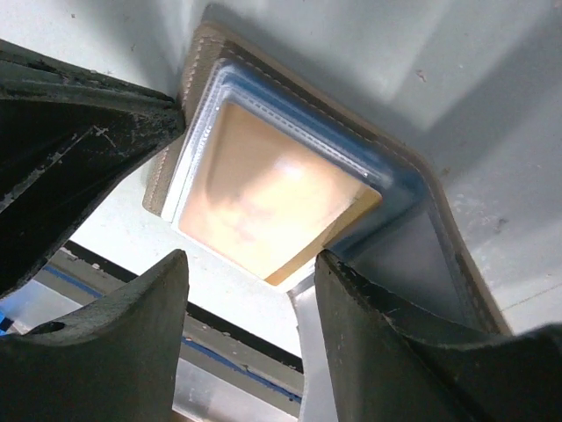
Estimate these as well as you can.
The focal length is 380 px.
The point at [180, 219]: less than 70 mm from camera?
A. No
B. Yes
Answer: A
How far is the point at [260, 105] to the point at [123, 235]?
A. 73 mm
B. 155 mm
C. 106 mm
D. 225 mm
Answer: B
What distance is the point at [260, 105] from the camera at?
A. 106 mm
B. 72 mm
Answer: A
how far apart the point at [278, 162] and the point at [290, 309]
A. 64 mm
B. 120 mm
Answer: B
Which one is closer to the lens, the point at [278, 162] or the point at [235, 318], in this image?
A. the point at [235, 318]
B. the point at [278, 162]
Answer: B
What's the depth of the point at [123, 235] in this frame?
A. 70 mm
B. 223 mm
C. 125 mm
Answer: B
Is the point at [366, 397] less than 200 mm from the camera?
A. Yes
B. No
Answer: A
